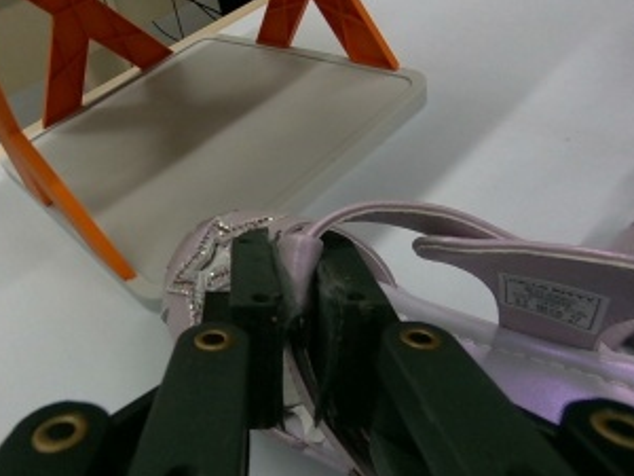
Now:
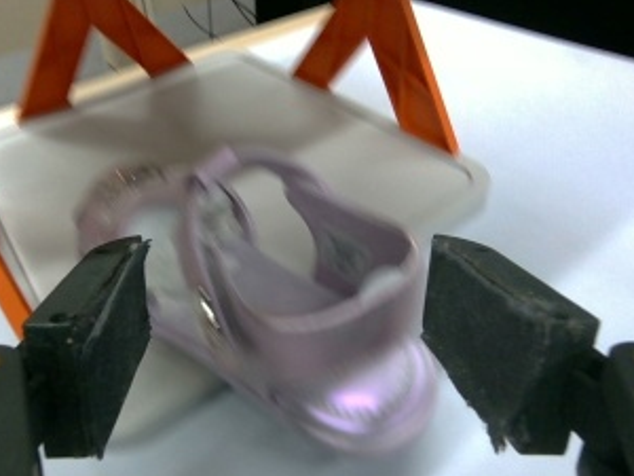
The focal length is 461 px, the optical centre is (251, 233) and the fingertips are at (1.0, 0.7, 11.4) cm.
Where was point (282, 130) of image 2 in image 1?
[259, 84]
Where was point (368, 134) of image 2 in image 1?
[327, 70]
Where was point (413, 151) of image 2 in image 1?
[363, 75]
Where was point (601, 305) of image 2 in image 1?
[516, 147]
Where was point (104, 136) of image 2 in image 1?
[118, 121]
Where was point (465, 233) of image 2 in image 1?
[412, 123]
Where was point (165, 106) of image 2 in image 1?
[161, 88]
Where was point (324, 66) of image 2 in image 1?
[281, 28]
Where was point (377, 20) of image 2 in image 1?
out of view
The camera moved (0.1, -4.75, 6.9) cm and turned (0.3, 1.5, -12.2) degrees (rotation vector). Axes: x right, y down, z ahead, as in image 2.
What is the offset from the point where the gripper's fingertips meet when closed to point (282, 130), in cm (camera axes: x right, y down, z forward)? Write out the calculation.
Same point in image 1: (259, 84)
Lens distortion: small
Without the rotation = (259, 84) rotated by (-0.3, -1.5, 12.2) degrees = (278, 91)
Parallax in y = 91 - 130 = -39 px
Pixels from centre = 91 - 233 = -142 px
Depth = (focal length * move down - pixels from centre * move ahead) / parallax = (461 * (-4.75) - (-142) * 6.9) / (-39) = (-2189.75 - (-979.8)) / (-39) = -1209.95 / (-39) = 31.0 cm
Right of the camera = (x - centre x) * depth / focal length = (282 - 251) * 31.0 / 461 = 2.1 cm
Down from the camera = (y - centre y) * depth / focal length = (130 - 233) * 31.0 / 461 = -6.9 cm
Offset = (right, down, depth) - fingertips = (2.1, -6.9, 31.0) - (1.0, 0.7, 11.4) = (1.1, -7.6, 19.6) cm
Is that point where the fingertips would close? no
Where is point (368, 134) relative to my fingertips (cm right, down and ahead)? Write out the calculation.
Same point in image 1: (327, 70)
Lens distortion: small
Without the rotation = (327, 70) rotated by (-0.3, -1.5, 12.2) degrees = (347, 92)
Parallax in y = 92 - 134 = -42 px
Pixels from centre = 92 - 233 = -141 px
Depth = (focal length * move down - pixels from centre * move ahead) / parallax = (461 * (-4.75) - (-141) * 6.9) / (-42) = (-2189.75 - (-972.9)) / (-42) = -1216.85 / (-42) = 29.0 cm
Right of the camera = (x - centre x) * depth / focal length = (368 - 251) * 29.0 / 461 = 7.4 cm
Down from the camera = (y - centre y) * depth / focal length = (134 - 233) * 29.0 / 461 = -6.2 cm
Offset = (right, down, depth) - fingertips = (7.4, -6.2, 29.0) - (1.0, 0.7, 11.4) = (6.4, -6.9, 17.6) cm
Is that point where the fingertips would close? no
